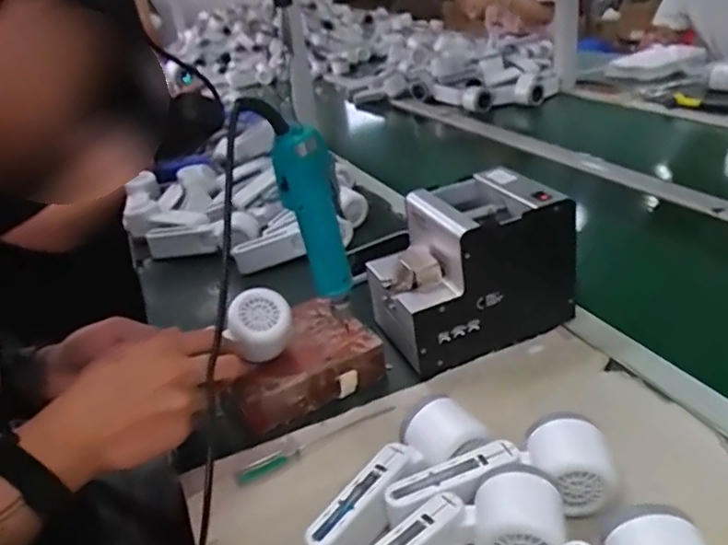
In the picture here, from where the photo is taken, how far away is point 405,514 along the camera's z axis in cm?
41.3

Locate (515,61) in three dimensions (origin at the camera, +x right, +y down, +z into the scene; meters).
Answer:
(0.356, -0.496, 1.437)

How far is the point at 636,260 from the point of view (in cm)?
143.4

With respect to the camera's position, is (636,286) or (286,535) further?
(636,286)

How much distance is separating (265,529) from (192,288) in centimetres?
47.0

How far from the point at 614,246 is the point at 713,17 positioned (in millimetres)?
635

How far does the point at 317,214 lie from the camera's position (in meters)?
0.505

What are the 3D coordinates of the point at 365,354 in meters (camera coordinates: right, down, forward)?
(0.001, 0.078, 0.581)

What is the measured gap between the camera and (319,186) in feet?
1.603

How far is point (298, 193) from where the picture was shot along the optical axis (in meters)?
0.483

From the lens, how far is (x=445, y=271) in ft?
1.929

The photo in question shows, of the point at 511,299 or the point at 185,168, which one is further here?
the point at 185,168

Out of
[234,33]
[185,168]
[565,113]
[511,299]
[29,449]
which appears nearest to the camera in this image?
[29,449]

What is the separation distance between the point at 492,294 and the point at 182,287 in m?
0.481

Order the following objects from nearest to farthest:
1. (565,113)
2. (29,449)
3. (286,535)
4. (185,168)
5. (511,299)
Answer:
(29,449)
(286,535)
(511,299)
(185,168)
(565,113)

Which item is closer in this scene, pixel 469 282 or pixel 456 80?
pixel 469 282

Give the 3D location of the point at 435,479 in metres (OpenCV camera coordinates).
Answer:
(0.051, 0.148, 0.437)

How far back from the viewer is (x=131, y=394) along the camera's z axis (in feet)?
1.441

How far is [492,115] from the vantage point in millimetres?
1347

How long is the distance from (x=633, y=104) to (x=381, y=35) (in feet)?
3.426

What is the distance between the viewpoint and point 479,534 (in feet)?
1.304

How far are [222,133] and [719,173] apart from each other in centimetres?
123.7

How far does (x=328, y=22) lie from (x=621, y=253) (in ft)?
3.833
